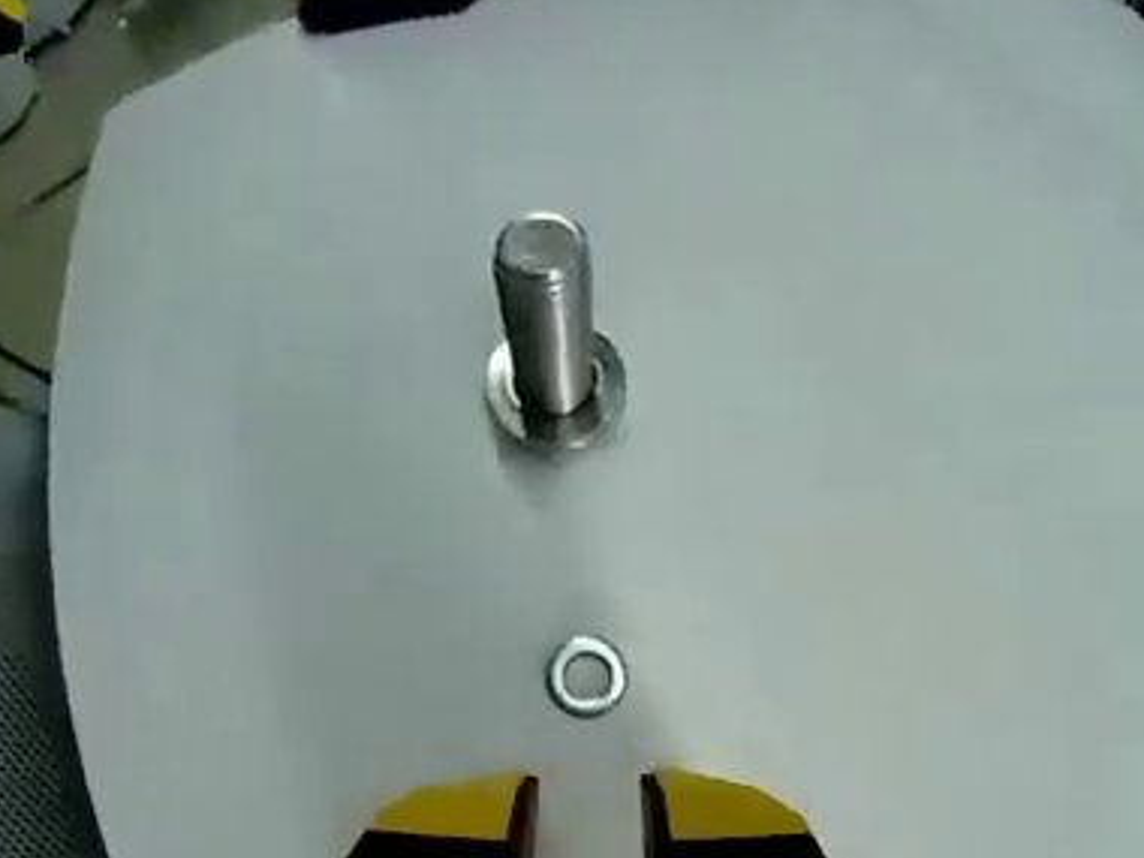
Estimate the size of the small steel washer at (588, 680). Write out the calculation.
Physical size: about 2.0 cm
Endpoints: (588, 636), (588, 718)
Apparent size = 718 - 636 = 82 px
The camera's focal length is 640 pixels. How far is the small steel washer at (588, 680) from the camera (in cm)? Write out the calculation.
Distance from the camera = focal length * physical size / apparent size = 640 * 2.0 / 82 = 15.6 cm
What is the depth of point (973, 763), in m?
0.134
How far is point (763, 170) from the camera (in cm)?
21.7
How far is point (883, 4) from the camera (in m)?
0.293
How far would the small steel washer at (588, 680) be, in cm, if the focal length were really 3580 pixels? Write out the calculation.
Distance from the camera = focal length * physical size / apparent size = 3580 * 2.0 / 82 = 87.3 cm
